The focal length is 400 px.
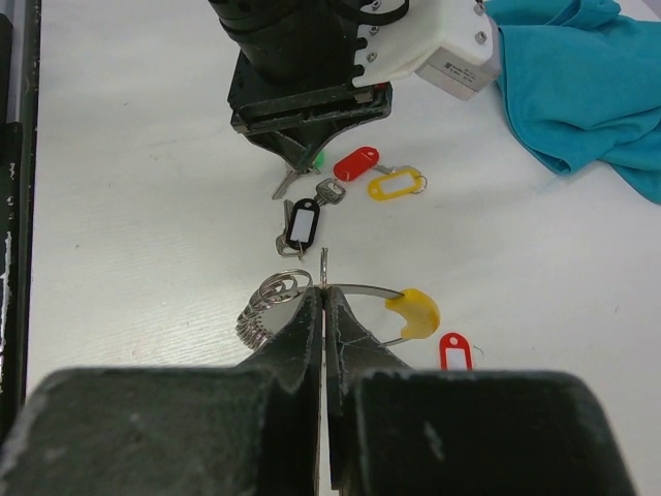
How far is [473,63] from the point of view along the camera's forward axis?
19.3 centimetres

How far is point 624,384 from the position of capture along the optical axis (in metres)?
0.285

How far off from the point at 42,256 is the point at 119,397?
0.339 meters

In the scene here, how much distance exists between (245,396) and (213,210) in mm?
313

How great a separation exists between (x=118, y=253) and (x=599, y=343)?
37.1 cm

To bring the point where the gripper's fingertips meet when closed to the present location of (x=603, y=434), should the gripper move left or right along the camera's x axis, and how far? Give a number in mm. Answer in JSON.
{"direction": "right", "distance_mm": 24}

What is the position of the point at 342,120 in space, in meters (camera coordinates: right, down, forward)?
(0.007, -0.079, 0.247)

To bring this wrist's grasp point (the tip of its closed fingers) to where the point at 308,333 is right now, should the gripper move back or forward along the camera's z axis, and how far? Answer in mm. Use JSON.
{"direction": "back", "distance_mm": 51}

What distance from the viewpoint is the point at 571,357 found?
29.2 centimetres

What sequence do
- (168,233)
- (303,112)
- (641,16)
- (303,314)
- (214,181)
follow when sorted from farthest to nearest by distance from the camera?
(641,16)
(214,181)
(168,233)
(303,112)
(303,314)

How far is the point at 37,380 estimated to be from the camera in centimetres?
26.6

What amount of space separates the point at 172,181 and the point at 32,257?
119 millimetres

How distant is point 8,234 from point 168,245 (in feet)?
0.406

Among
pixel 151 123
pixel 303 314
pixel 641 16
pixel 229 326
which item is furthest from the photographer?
pixel 641 16

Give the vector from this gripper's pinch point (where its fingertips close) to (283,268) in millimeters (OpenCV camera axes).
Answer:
(-34, -2, 161)

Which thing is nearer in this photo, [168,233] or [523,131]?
[168,233]

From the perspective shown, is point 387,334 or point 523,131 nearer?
point 387,334

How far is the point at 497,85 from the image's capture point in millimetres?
414

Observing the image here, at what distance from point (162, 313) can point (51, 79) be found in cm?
27.6

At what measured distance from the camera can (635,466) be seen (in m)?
0.262

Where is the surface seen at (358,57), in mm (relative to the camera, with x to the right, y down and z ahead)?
(15, -102, 213)

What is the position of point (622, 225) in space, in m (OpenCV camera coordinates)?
(0.253, -0.020, 0.345)

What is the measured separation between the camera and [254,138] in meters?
0.275

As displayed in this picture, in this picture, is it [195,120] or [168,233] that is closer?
[168,233]

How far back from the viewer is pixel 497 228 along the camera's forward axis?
0.337m

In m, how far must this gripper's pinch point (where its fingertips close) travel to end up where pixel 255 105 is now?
0.134

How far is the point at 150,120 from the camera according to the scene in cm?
36.9
